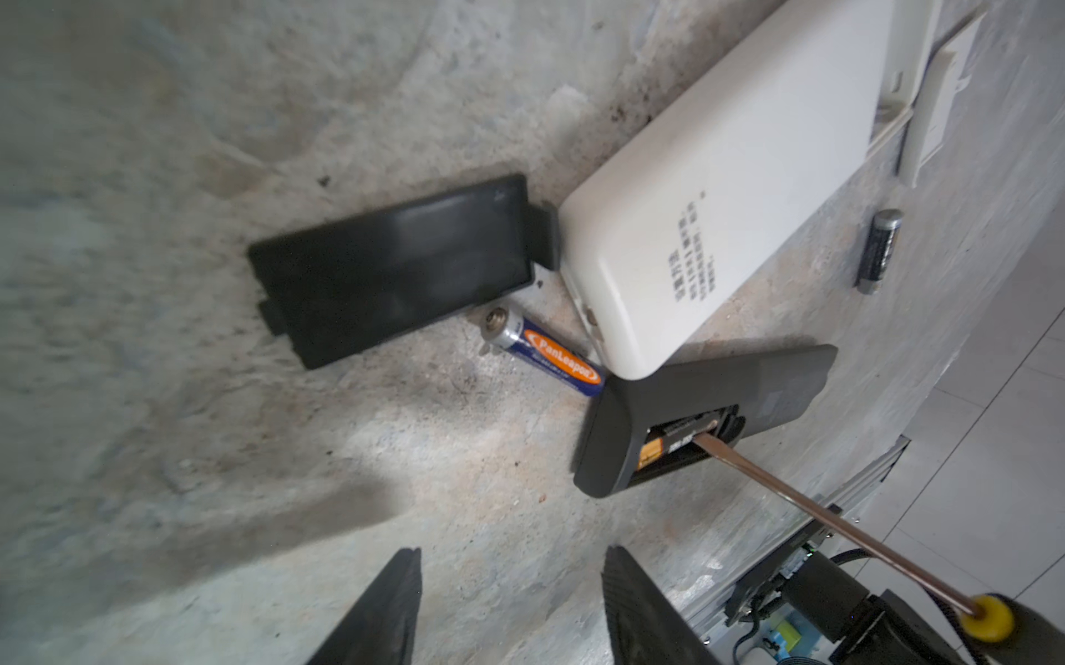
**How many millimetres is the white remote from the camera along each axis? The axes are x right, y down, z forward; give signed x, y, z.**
(48, -36, 87)

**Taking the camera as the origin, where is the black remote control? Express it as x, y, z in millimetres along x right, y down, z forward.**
(73, 18, 139)

